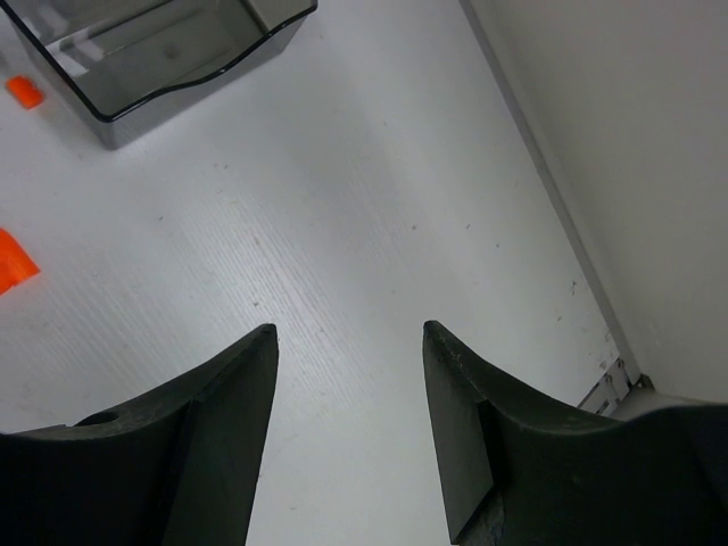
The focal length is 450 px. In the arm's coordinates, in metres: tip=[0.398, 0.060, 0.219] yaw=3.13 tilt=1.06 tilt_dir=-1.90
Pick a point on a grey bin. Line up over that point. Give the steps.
Grey bin: pixel (130, 61)
Where the gripper would land: (227, 329)
Error right in the image ≈ -0.068 m
Error up in the image ≈ 0.179 m
Image right, in the arm's axes = (cos(yaw), sin(yaw)) = (cos(3.13), sin(3.13)) = (-1.000, 0.012)
Image up, in the arm's axes = (-sin(yaw), cos(yaw)) = (-0.012, -1.000)
Move = error right × image right + error up × image up = -0.068 × (-1.000, 0.012) + 0.179 × (-0.012, -1.000) = (0.066, -0.180) m
New position = tip + move = (0.398, 0.060) + (0.066, -0.180) = (0.464, -0.120) m
Distance to move = √(0.066² + (-0.180)²) = 0.192 m
Lined up before moving (within 0.02 m)? 0.192 ≥ 0.02, so no
